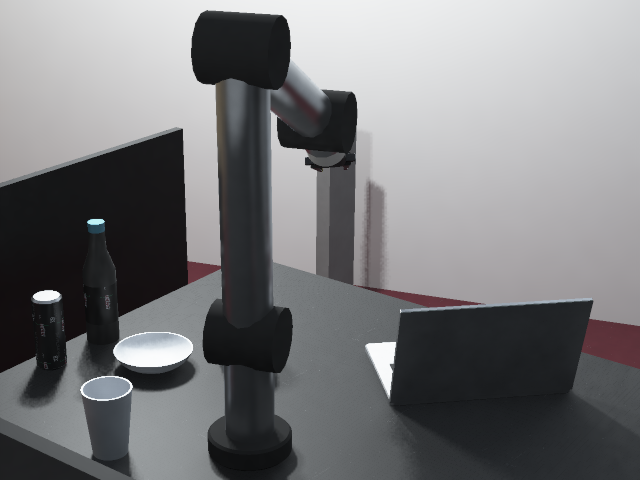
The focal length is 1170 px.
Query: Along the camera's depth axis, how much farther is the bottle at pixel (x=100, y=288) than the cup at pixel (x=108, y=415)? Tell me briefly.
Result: The bottle at pixel (x=100, y=288) sits 1.2ft further back.
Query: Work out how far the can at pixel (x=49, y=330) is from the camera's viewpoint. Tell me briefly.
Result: Its depth is about 6.7ft.
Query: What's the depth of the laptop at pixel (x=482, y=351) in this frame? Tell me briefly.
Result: Roughly 6.3ft.
